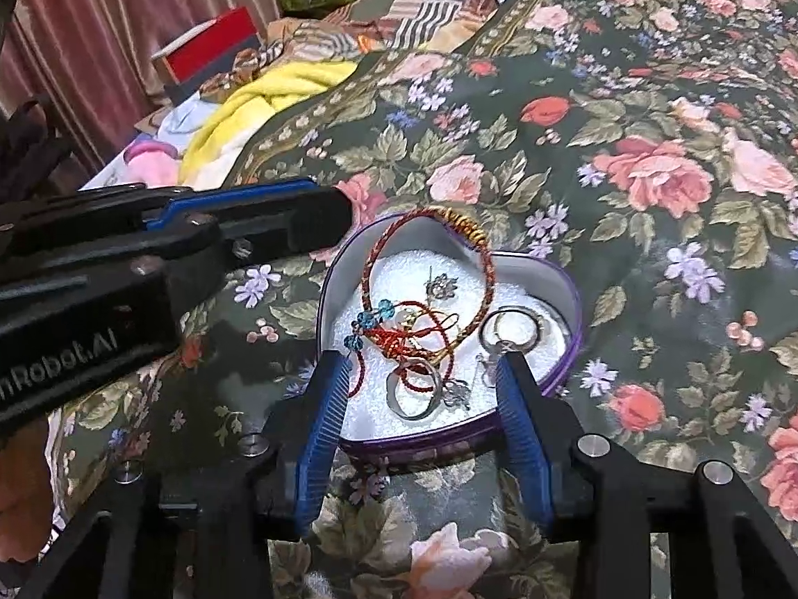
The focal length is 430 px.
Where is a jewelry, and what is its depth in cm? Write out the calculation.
Location: (417, 365)
Endpoints: (386, 389), (442, 389)
Size in the image = 442 - 386 = 56 px
Actual size ≈ 2.0 cm
Depth = focal length × actual size / size in the image = 430 × 2.0 / 56 = 15.4 cm
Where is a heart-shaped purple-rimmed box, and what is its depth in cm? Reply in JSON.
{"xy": [544, 281], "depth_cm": 15.6}
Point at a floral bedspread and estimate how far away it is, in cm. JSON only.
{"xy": [656, 124], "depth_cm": 20.8}
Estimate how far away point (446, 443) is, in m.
0.130
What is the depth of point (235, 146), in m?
0.345
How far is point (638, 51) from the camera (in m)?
0.423
